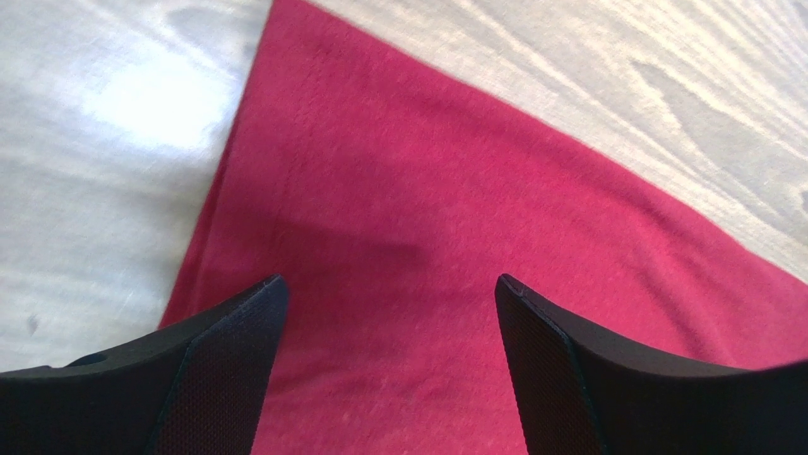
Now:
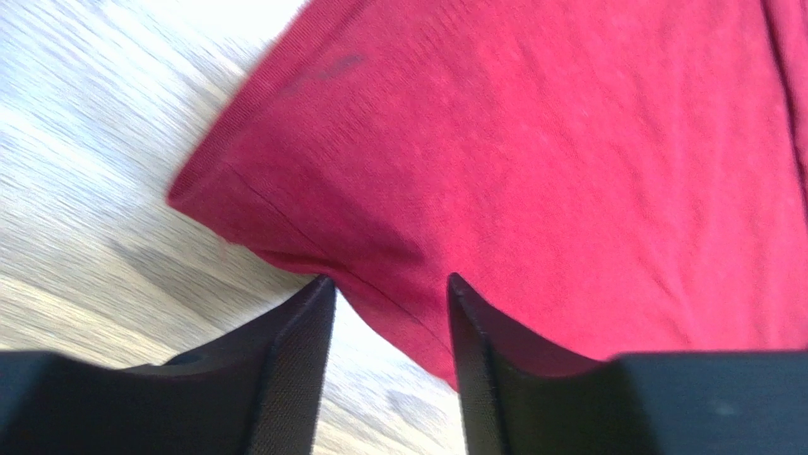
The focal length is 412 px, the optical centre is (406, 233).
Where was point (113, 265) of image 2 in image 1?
out of view
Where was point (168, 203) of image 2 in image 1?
out of view
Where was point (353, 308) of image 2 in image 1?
out of view
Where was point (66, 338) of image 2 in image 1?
out of view
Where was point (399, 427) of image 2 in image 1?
out of view
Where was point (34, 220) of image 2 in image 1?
out of view
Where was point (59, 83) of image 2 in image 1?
out of view
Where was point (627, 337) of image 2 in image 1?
out of view
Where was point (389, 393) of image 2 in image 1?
out of view
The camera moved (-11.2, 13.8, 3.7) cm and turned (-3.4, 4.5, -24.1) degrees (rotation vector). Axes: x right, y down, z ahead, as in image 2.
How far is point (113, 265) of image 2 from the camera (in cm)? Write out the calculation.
Same point in image 1: out of view, so can't triangulate
Depth by eye ≈ 12.7 cm
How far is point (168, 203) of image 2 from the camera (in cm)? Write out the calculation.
Same point in image 1: out of view, so can't triangulate
Depth by eye ≈ 12.5 cm
